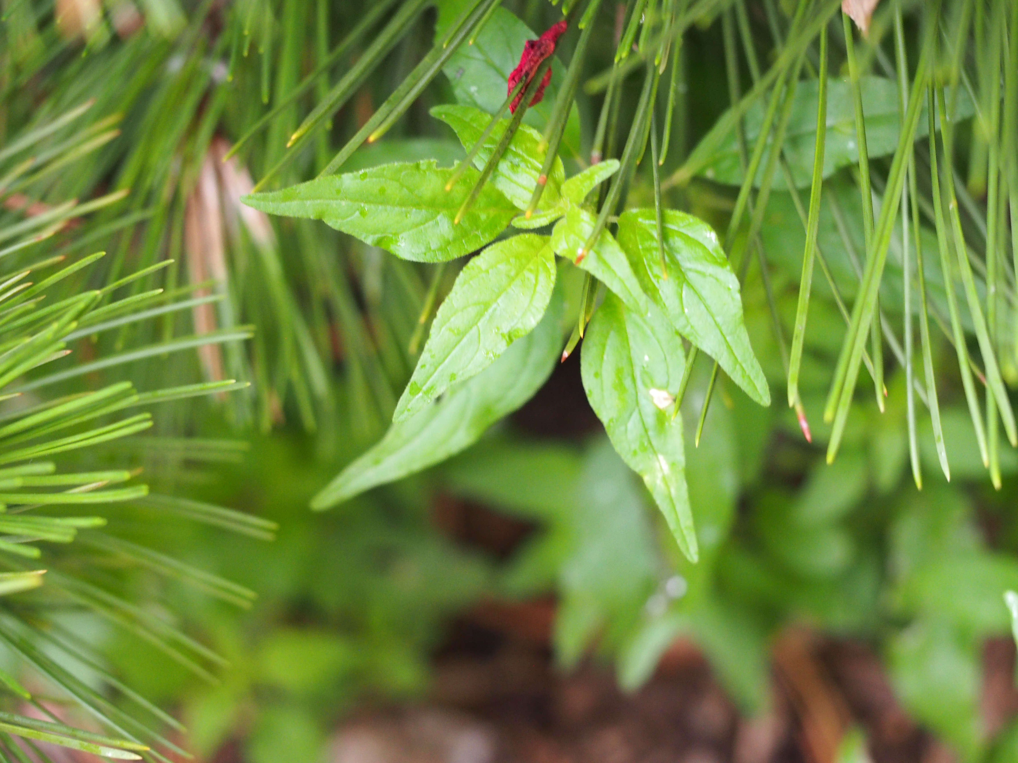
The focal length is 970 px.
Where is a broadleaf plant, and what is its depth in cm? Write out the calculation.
Location: (525, 293)
Endpoints: (248, 195), (766, 403)
Span in pixels = sqrt((766 - 248)^2 + (403 - 195)^2) = 558 px
Physical span ≈ 12.2 cm
Distance from the camera = focal length * physical span / span in pixels = 970 * 12.2 / 558 = 21.2 cm
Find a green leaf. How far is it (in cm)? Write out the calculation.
Location: (837, 129)
Endpoints: (700, 170), (965, 95)
Span in pixels = sqrt((965 - 700)^2 + (170 - 95)^2) = 275 px
Physical span ≈ 6.9 cm
Distance from the camera = focal length * physical span / span in pixels = 970 * 6.9 / 275 = 24.3 cm
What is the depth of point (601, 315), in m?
0.220
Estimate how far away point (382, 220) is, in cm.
20.7
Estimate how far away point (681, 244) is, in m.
0.212
